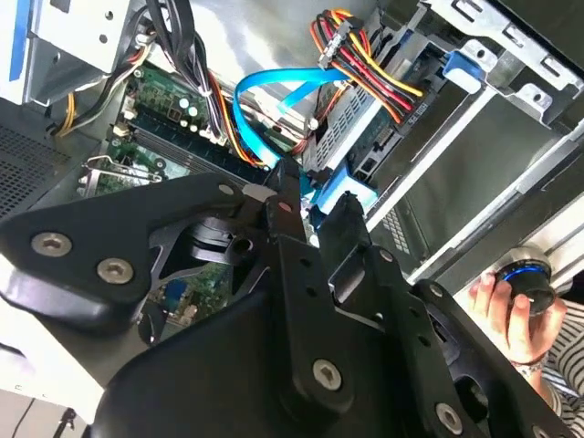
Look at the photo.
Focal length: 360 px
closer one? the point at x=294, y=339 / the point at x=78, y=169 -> The point at x=294, y=339 is nearer.
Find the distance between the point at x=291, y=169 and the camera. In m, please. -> 0.147m, roughly.
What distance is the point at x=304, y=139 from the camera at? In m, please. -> 0.268m, roughly.
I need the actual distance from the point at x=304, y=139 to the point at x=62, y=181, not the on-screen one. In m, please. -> roughly 0.200m
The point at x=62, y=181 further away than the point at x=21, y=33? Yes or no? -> Yes
